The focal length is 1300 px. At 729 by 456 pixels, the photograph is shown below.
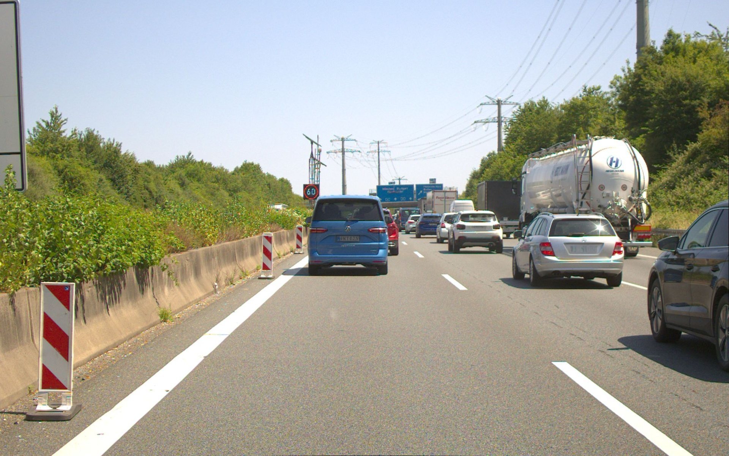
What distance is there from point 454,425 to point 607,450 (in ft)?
4.38

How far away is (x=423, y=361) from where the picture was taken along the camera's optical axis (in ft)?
42.7

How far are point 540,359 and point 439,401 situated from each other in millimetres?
3233

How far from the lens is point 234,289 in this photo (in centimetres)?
2455

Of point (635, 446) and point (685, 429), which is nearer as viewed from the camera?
point (635, 446)

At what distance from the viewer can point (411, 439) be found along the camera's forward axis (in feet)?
28.6

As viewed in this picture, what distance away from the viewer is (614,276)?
25314 mm

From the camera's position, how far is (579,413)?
979 centimetres

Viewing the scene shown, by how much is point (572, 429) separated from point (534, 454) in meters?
0.95

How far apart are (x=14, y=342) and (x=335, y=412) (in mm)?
2688

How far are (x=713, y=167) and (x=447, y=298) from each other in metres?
51.1

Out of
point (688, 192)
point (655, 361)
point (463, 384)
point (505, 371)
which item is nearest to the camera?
point (463, 384)

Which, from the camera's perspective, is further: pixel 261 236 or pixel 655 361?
pixel 261 236

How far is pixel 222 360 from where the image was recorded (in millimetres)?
13162

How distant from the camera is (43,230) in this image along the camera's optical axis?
11716mm

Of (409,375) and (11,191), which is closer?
(409,375)

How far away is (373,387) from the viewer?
11218 millimetres

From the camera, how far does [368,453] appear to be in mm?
8214

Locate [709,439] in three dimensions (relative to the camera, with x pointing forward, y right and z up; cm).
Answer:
(864, 230, -142)

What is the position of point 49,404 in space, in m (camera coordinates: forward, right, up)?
(9.45, -2.27, -1.31)

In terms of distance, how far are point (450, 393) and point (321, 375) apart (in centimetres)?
147

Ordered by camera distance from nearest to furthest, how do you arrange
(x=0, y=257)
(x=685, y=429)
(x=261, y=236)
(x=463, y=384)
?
1. (x=685, y=429)
2. (x=0, y=257)
3. (x=463, y=384)
4. (x=261, y=236)

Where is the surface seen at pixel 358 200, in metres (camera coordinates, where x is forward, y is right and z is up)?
(30.00, -0.09, 0.51)
